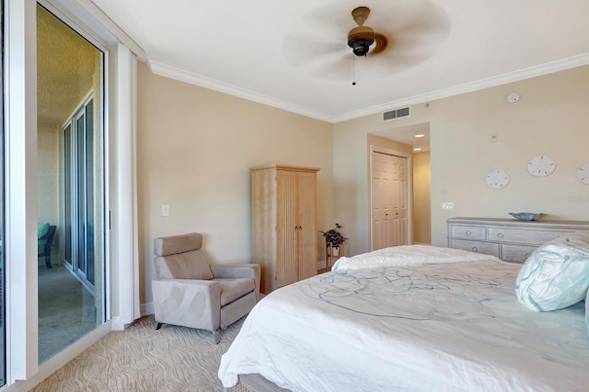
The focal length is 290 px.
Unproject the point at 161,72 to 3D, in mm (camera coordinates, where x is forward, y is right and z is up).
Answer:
(3221, -1491, 1379)

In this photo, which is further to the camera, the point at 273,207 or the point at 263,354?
the point at 273,207

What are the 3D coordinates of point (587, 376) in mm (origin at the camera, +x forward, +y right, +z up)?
(779, 791, -489)

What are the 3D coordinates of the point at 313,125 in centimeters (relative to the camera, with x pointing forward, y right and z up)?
(507, 34, 123)

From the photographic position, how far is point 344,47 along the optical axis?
2.81 meters

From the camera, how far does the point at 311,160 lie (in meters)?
4.98

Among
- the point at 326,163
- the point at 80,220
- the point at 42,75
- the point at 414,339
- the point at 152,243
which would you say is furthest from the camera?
the point at 326,163

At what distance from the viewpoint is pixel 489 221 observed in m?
3.27

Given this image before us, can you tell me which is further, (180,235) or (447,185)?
(447,185)

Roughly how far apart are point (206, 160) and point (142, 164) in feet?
2.49

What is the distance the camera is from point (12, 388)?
177 centimetres

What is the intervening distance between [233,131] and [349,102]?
1.91 m

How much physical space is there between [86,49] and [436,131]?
13.9ft

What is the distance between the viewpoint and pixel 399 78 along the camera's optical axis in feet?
11.8

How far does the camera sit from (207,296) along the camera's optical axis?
2489 millimetres

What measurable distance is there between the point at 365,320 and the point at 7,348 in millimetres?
2211

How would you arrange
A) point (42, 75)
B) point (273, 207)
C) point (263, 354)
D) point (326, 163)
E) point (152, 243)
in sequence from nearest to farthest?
point (263, 354) < point (42, 75) < point (152, 243) < point (273, 207) < point (326, 163)

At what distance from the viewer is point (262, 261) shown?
379cm

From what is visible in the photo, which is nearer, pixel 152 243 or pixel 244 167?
pixel 152 243

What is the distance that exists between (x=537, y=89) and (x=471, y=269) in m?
2.81

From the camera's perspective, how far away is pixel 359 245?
507 cm

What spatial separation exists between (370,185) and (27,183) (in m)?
4.35

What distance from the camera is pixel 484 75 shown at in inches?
139
